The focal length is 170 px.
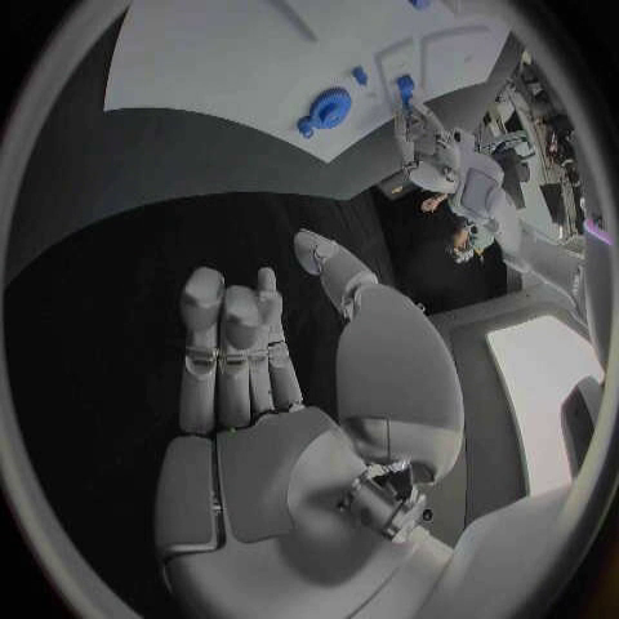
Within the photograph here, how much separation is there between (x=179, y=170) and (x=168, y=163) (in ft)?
0.075

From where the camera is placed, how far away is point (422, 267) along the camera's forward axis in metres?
2.453

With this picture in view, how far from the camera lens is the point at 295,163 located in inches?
11.90

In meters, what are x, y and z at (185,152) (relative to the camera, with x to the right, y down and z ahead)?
(-0.139, -0.147, 0.145)

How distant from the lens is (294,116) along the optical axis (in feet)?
0.584

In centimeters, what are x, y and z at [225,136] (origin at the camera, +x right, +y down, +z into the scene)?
(-9.7, -17.0, 16.2)

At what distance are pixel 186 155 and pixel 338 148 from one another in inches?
11.40

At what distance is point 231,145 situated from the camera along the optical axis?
0.181 meters

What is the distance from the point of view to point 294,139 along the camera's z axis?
225mm

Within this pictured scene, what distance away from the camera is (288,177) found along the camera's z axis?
342mm

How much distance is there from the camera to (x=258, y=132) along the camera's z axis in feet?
0.607

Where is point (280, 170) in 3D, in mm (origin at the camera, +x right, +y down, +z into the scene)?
(-46, -219, 305)

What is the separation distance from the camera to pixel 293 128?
19.9cm

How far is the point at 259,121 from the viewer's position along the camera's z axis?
0.533 feet
